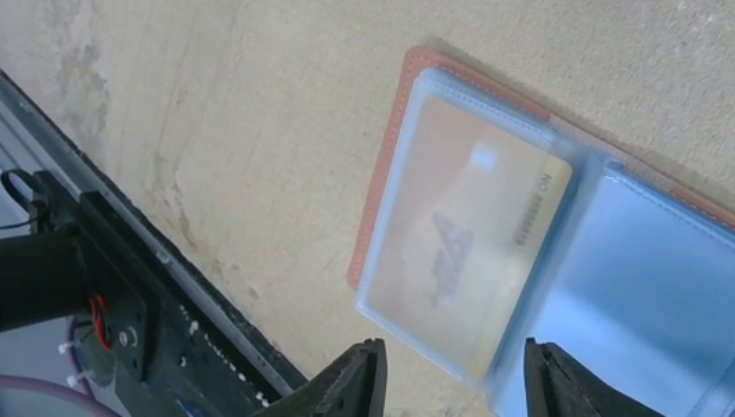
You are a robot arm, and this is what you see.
Looking through the camera, the spot at [346, 406] is about 3.8 inches away.
The Euclidean distance from the spot at [445, 406] to the spot at [352, 110] measures 4.9 inches.
From the spot at [68, 351] to the spot at [346, 406] it is 20.0 inches.
